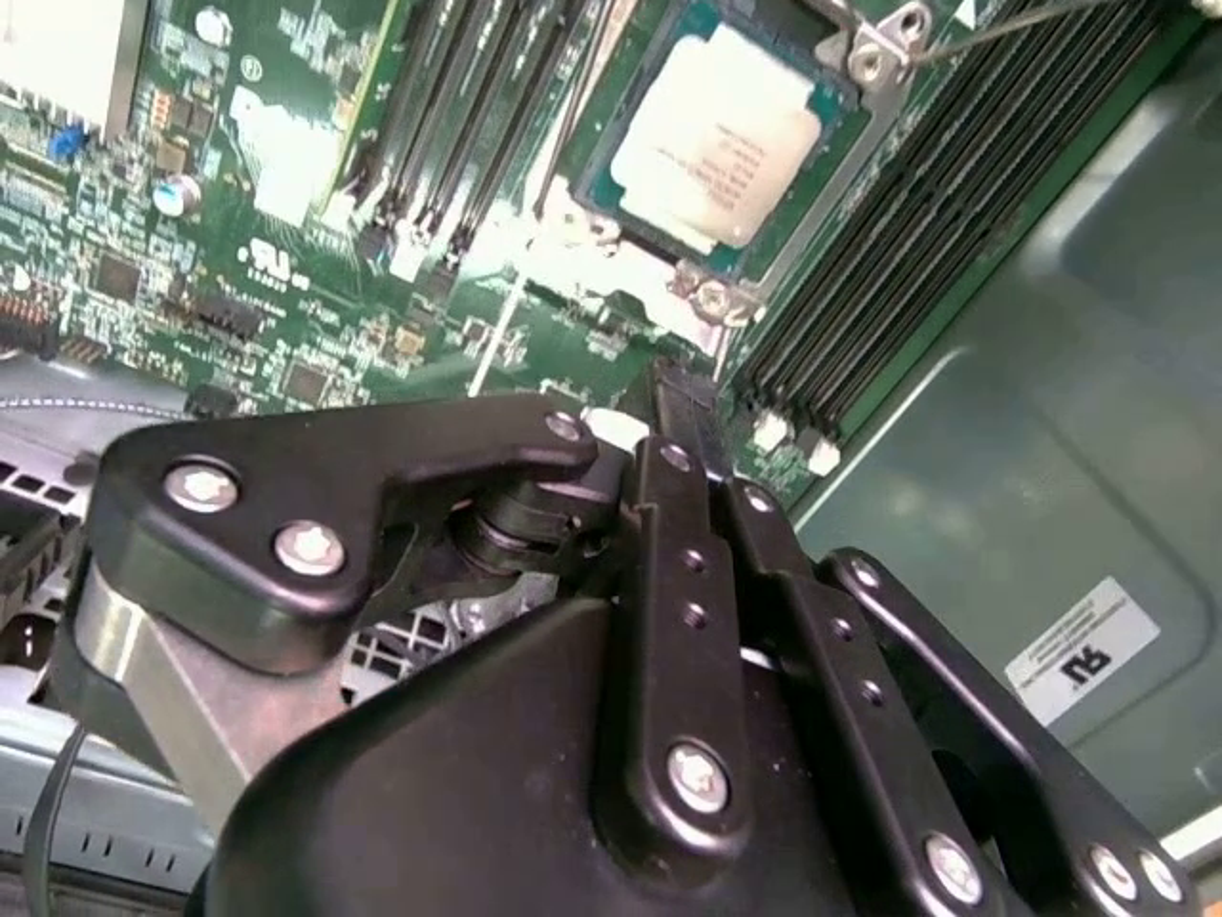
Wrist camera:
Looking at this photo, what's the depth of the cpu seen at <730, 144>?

18.9 centimetres

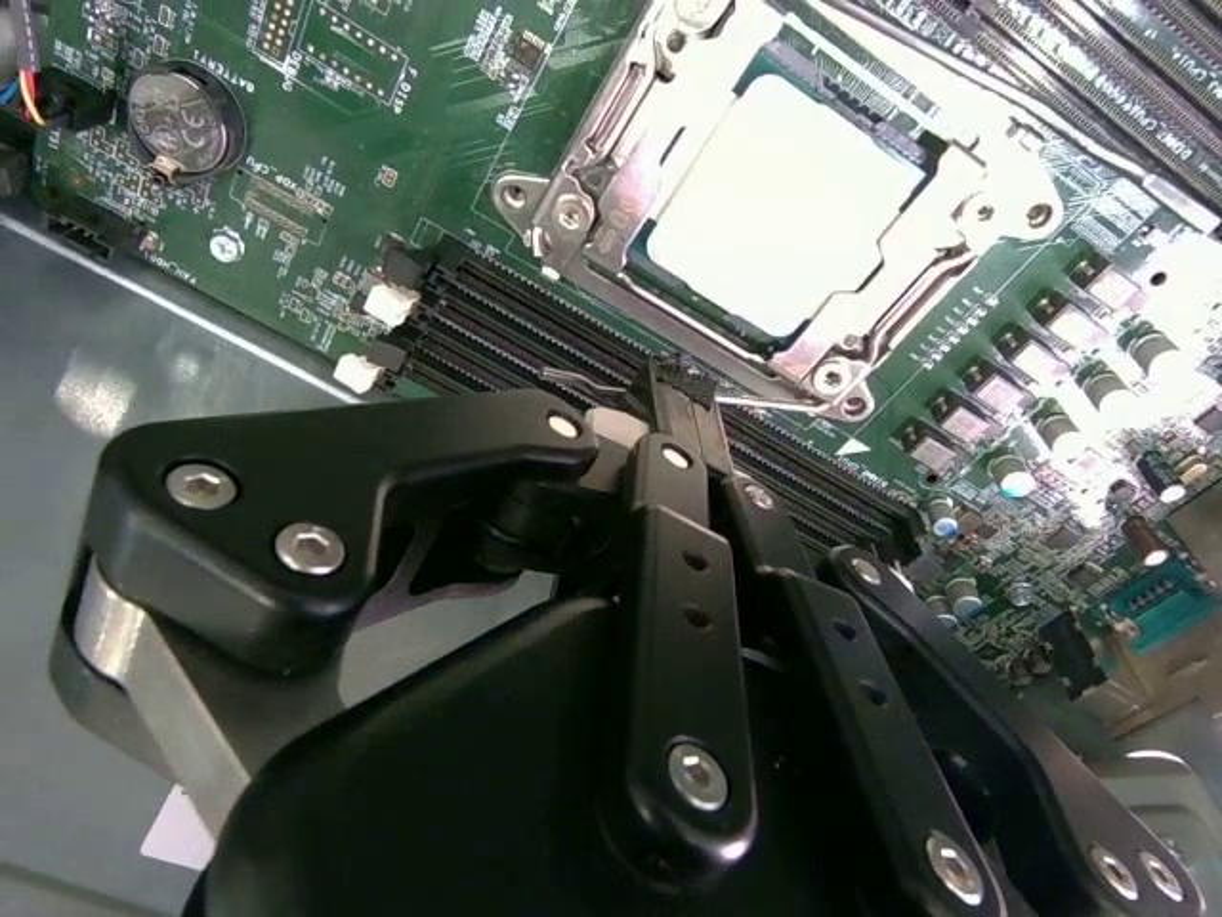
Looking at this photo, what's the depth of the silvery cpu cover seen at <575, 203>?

15.5 centimetres

